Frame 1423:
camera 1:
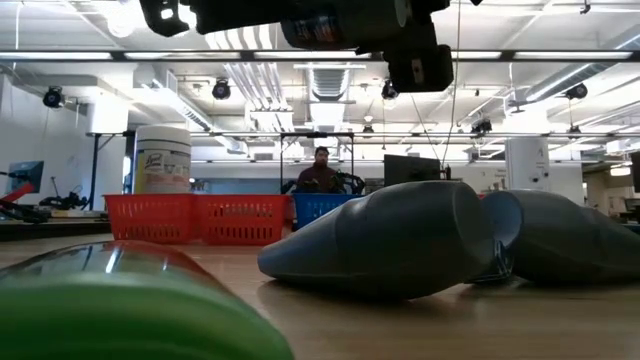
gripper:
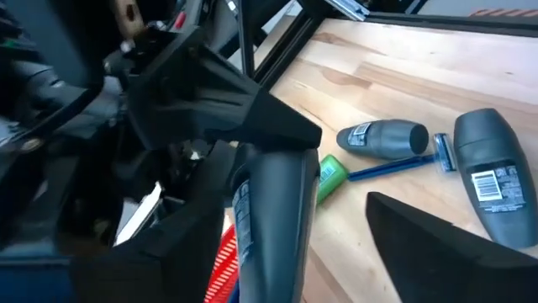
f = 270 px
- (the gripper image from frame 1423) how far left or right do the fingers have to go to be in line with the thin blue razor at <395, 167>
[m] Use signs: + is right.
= 0.126
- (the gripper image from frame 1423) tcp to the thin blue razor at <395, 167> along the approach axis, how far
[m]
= 0.180
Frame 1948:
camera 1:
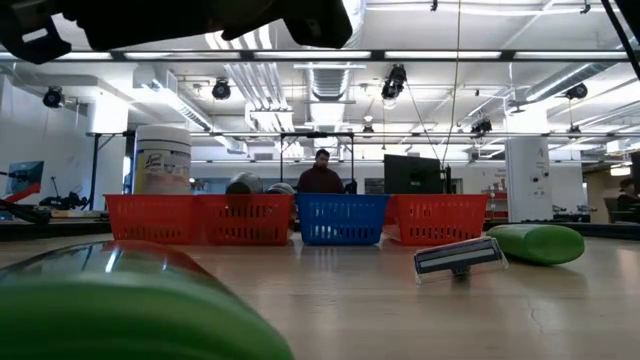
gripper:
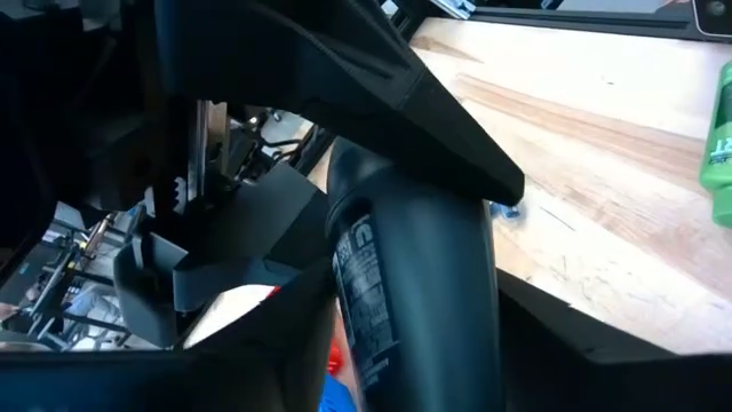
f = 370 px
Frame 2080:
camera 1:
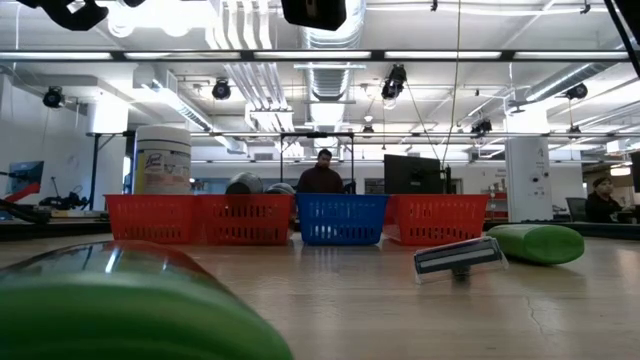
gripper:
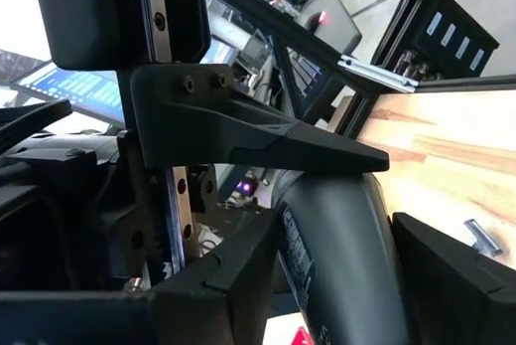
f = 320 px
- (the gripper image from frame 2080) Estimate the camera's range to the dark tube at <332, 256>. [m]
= 0.081
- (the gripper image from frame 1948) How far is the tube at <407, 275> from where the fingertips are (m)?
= 0.040
